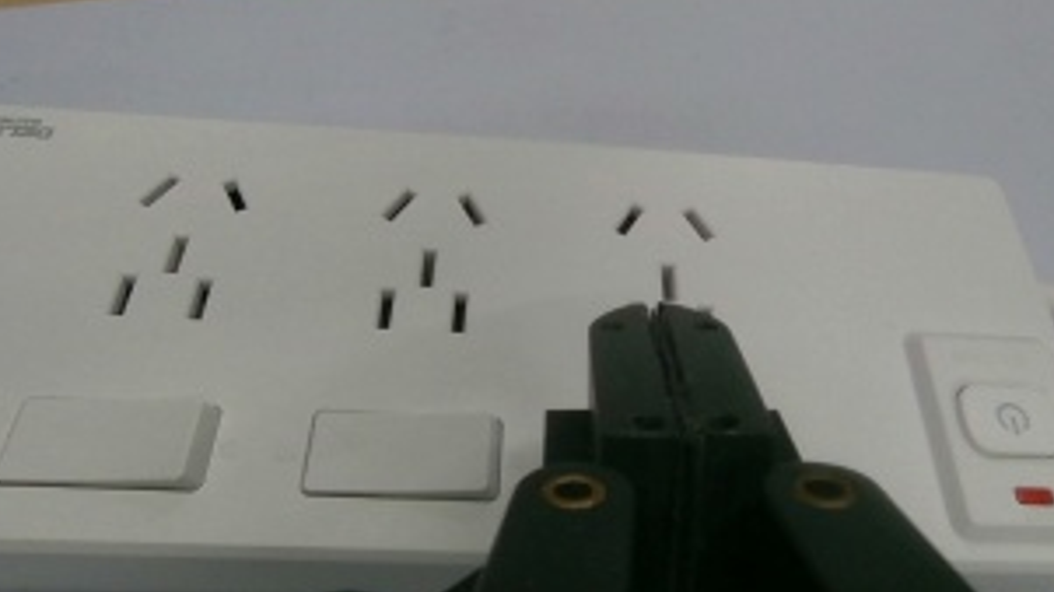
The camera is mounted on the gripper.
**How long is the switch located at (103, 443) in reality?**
30 millimetres

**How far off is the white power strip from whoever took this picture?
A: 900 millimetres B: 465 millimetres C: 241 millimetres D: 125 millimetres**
D

